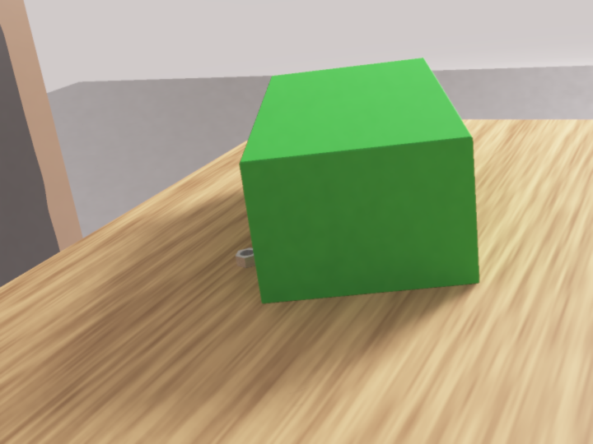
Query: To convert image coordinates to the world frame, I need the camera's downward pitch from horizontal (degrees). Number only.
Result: 21
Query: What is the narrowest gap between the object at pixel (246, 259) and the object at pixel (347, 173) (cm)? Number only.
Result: 0.6
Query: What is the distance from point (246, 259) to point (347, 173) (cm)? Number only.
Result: 10.4
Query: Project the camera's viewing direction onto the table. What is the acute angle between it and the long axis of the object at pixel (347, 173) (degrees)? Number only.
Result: 5
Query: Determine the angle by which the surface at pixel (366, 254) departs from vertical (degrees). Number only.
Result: 0
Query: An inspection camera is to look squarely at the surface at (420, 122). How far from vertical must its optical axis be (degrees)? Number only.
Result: 0
